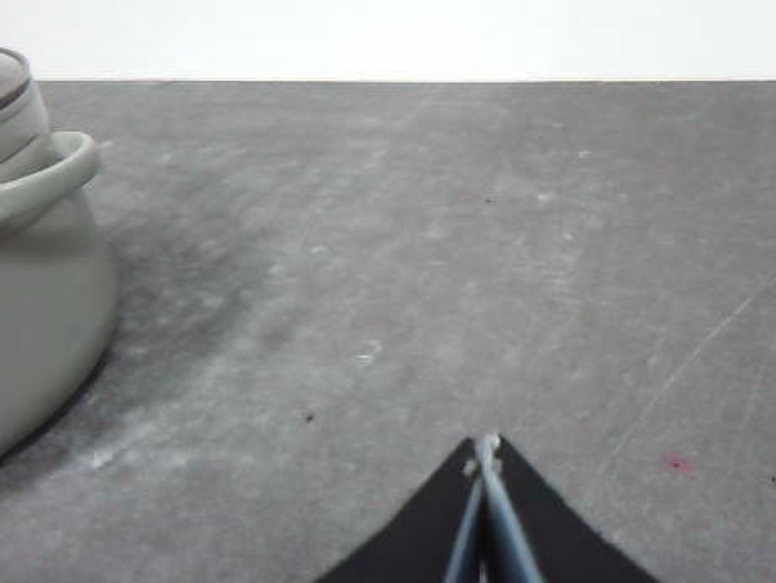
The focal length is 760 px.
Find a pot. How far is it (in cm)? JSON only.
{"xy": [0, 312], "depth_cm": 28.9}
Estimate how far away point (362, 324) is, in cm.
40.0
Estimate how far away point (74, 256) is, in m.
0.327
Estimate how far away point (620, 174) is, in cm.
54.5
